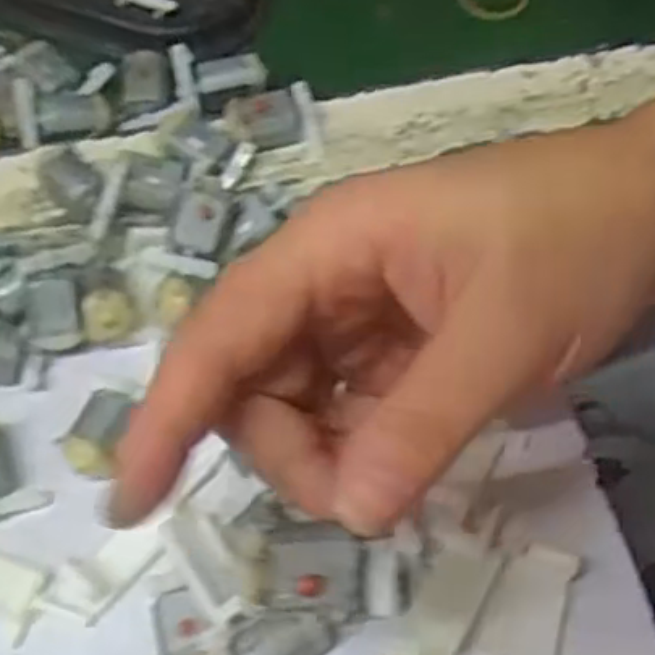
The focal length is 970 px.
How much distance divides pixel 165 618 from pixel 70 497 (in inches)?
2.32

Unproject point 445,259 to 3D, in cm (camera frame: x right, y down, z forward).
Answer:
(2.6, -1.5, 21.3)

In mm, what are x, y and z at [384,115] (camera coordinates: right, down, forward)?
(22, -84, 392)

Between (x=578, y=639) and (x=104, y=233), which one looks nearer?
(x=578, y=639)

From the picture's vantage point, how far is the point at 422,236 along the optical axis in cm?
21.3

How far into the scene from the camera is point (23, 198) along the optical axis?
0.368 metres

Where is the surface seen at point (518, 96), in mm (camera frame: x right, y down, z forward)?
(77, -93, 399)

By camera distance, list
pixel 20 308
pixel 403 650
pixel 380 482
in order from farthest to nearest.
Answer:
1. pixel 20 308
2. pixel 403 650
3. pixel 380 482

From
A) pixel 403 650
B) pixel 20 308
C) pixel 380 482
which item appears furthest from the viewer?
pixel 20 308

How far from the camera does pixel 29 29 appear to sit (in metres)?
0.425

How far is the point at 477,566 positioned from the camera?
305 millimetres

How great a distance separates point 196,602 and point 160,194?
14.9 cm

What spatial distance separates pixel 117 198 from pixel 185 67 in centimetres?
8.0

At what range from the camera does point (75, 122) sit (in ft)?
1.265

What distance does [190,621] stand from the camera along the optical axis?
288 millimetres

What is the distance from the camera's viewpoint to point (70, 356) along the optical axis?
1.146 feet

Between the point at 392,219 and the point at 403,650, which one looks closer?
the point at 392,219

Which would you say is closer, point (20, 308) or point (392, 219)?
point (392, 219)

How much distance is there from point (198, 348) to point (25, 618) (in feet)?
0.483

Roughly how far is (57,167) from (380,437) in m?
0.200

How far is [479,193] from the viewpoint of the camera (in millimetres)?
215

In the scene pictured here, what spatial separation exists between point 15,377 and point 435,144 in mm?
182

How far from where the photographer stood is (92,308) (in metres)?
0.338
